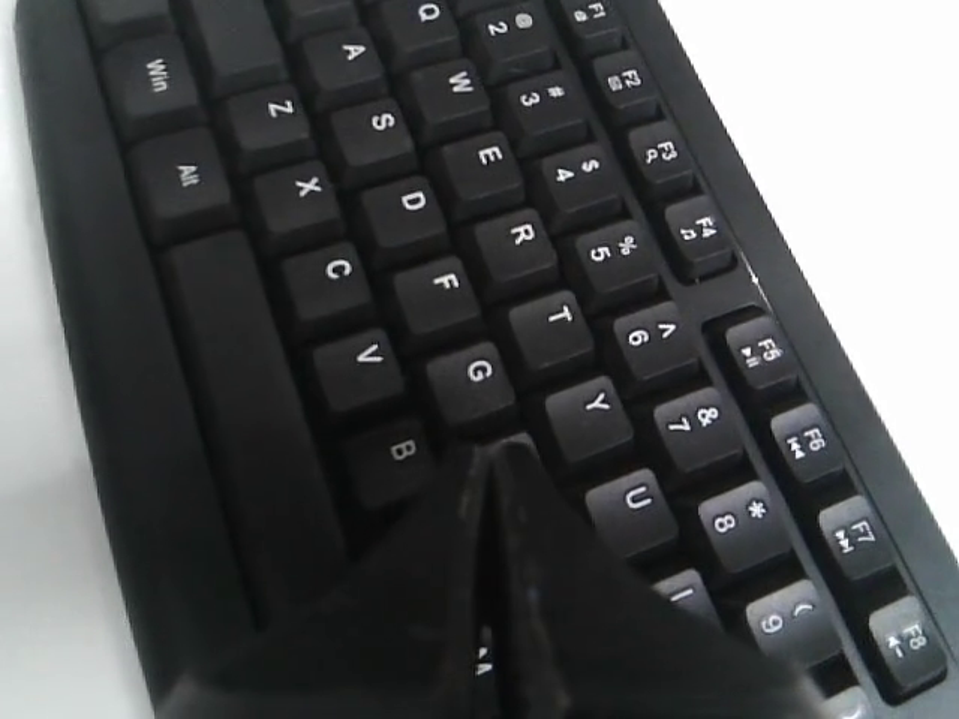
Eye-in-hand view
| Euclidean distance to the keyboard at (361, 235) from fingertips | 6.5 cm |
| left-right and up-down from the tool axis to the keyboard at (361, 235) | 2.5 cm left; 3.9 cm up |
